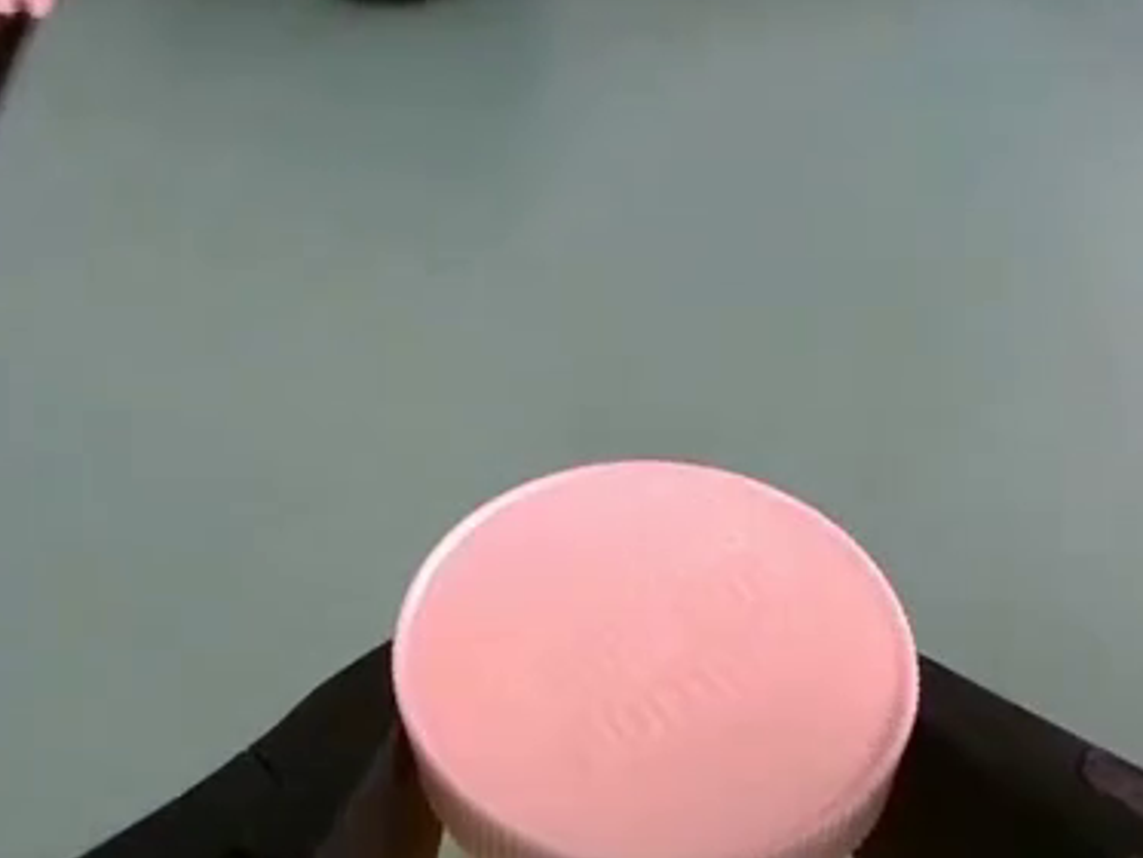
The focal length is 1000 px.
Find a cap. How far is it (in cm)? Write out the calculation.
Position in the image: (657, 672)
Edges: (396, 690), (914, 690)
Span in pixels = 914 - 396 = 518 px
True span ≈ 4.3 cm
Depth = focal length * true span / span in pixels = 1000 * 4.3 / 518 = 8.3 cm
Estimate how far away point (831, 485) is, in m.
0.254
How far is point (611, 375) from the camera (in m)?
0.265
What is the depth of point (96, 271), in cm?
26.8
